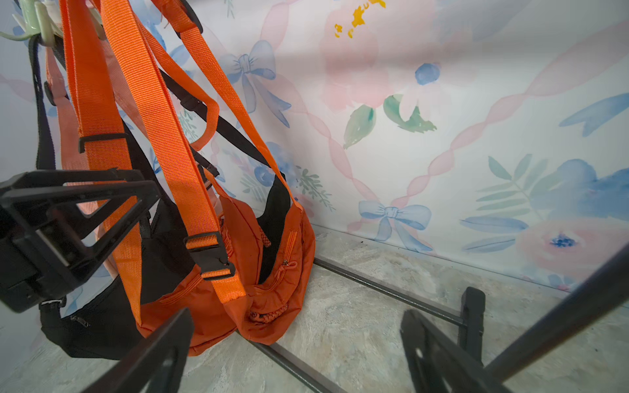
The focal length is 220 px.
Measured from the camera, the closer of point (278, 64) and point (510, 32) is point (510, 32).
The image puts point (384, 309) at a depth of 41.4 cm.
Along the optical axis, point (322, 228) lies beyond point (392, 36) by 28.7 cm.
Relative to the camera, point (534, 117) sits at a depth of 28.4 cm.
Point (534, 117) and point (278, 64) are 38.5 cm apart.
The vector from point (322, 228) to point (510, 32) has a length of 46.3 cm.
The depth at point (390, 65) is 32.6 cm.
